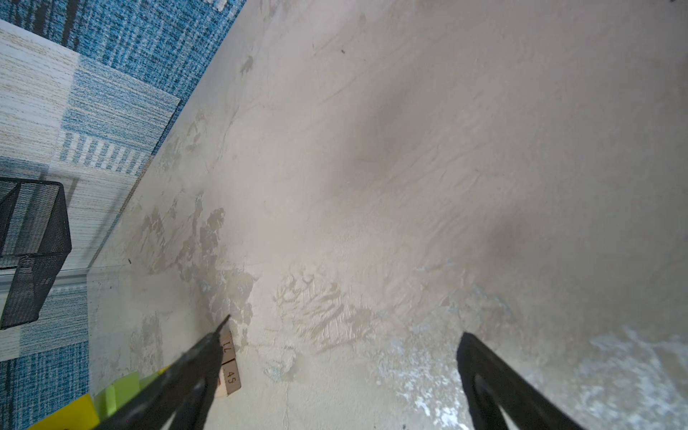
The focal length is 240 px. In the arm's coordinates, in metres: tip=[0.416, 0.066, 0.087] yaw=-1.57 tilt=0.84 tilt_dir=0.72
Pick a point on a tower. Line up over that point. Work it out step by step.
Tower: pixel (231, 378)
Spot straight below the gripper: (404, 310)
Gap right in the picture ~ -0.172 m
Gap up in the picture ~ -0.082 m
Picture right, in the arm's axes = (cos(yaw), sin(yaw)) = (cos(-1.57), sin(-1.57)) = (0.001, -1.000)
Picture up, in the arm's axes = (-sin(yaw), cos(yaw)) = (1.000, 0.001)
Move = gap right * picture right + gap up * picture up = -0.172 * (0.001, -1.000) + (-0.082) * (1.000, 0.001) = (-0.082, 0.172) m
New position = tip + move = (0.416, 0.066) + (-0.082, 0.172) = (0.334, 0.238) m
Distance to move = sqrt((-0.082)**2 + 0.172**2) = 0.191 m
Lined up before moving (within 0.02 m)? 0.191 >= 0.02, so no
